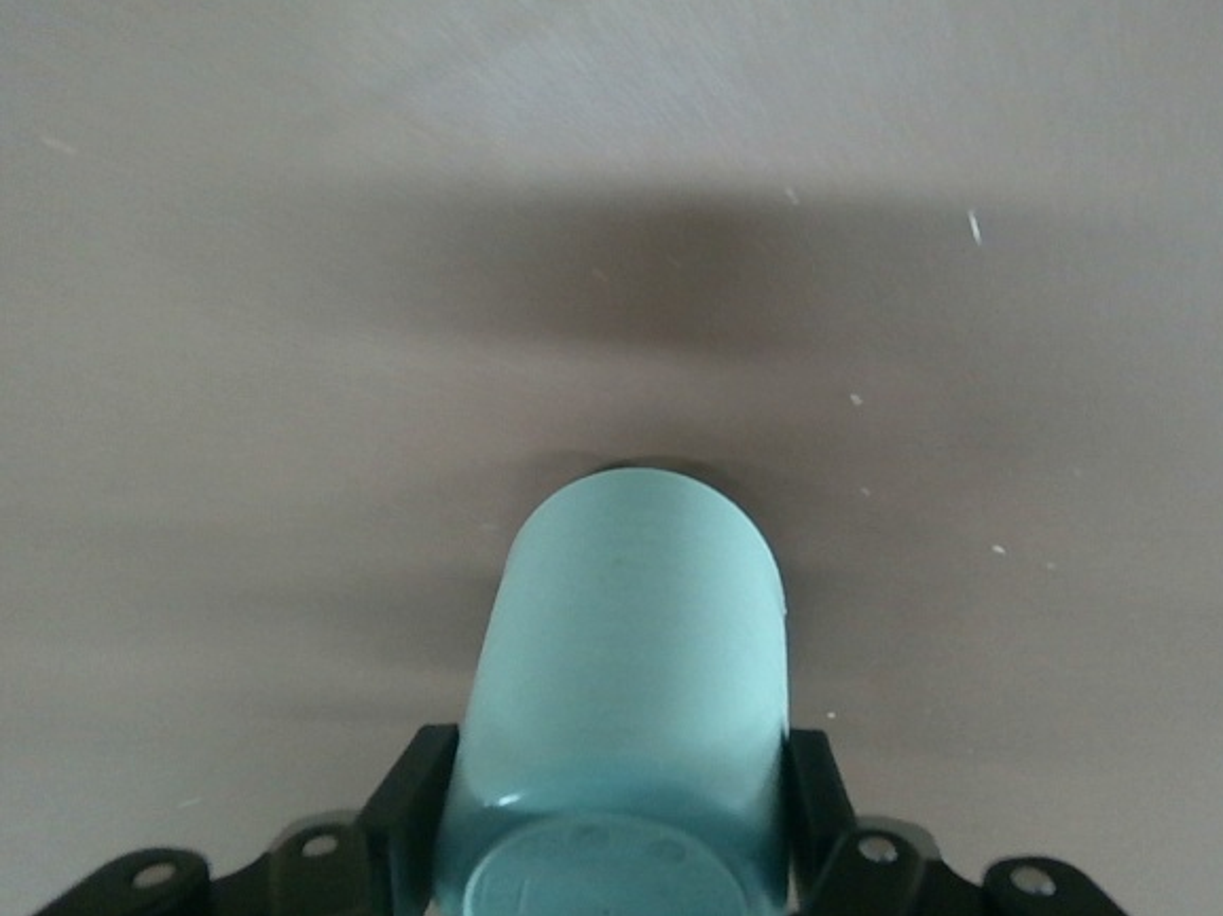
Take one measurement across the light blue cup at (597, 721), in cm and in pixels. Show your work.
Actual size ≈ 5.6 cm
Edges: (464, 721), (786, 721)
Apparent size = 786 − 464 = 322 px
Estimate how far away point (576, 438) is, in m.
0.195
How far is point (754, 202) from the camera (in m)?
0.174
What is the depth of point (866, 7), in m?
0.160
